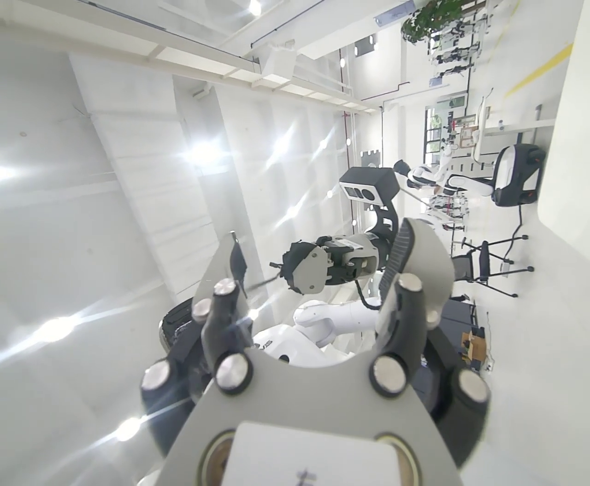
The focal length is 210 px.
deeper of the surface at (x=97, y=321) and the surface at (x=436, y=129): surface at (x=436, y=129)
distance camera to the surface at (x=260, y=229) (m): 4.3
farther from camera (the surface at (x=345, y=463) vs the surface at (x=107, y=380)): surface at (x=107, y=380)
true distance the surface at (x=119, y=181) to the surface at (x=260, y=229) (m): 2.3
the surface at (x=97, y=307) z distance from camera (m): 2.5
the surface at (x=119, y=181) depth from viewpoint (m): 2.5
